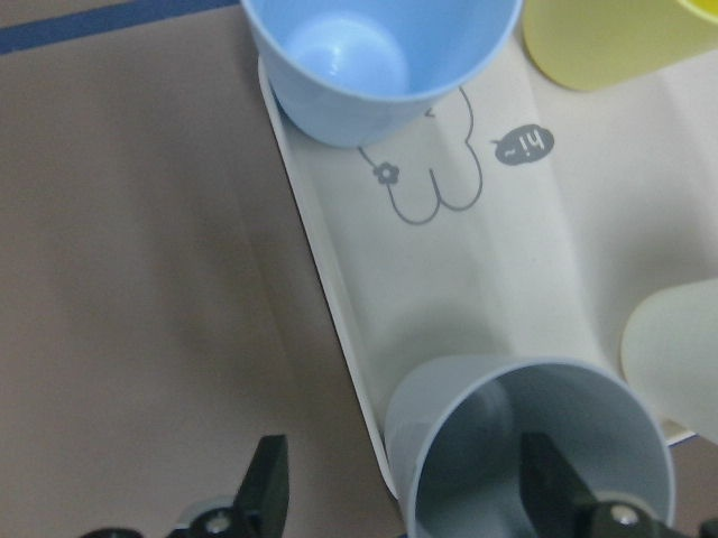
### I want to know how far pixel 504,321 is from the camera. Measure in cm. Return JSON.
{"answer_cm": 22.8}

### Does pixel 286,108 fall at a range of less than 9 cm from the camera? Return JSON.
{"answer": false}

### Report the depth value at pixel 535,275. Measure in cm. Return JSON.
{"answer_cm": 23.1}

